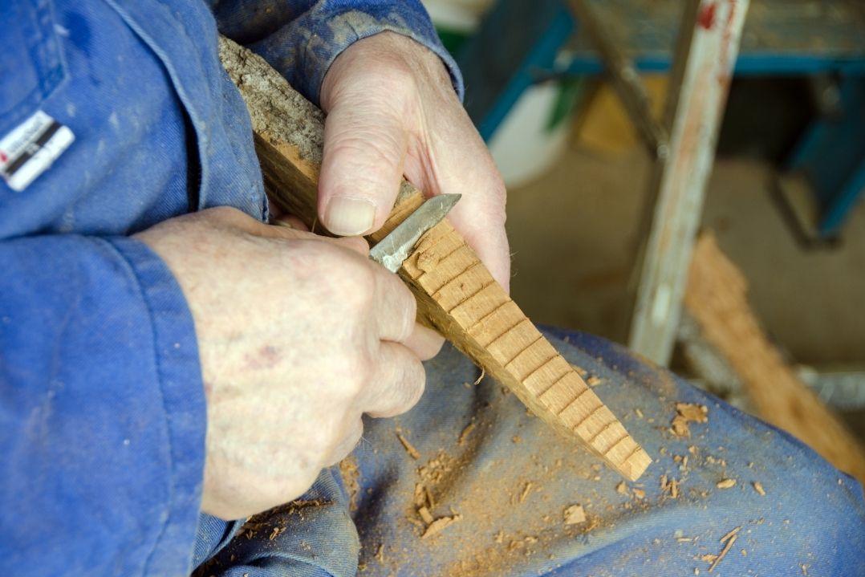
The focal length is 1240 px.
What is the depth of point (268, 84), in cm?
53.3
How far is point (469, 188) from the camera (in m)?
0.547
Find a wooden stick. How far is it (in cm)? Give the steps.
Location: (434, 274)
Endpoints: (220, 55), (642, 470)
Span in pixels = √((642 - 220)² + (470 - 55)²) = 592 px
Physical span ≈ 24.0 cm
Depth = focal length × physical span / span in pixels = 1240 × 24.0 / 592 = 50.3 cm
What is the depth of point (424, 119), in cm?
54.3
